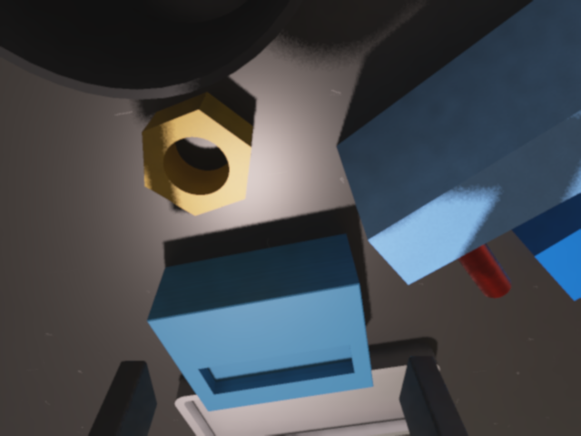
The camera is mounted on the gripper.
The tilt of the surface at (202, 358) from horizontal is 0°.
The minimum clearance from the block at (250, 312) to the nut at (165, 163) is 40 mm.
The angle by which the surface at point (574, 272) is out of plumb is 90°.
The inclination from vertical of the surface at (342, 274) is 0°.
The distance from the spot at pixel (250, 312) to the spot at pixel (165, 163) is 73 mm.
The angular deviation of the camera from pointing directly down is 35°.
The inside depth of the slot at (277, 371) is 7 mm.
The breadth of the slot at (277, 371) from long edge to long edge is 25 mm.
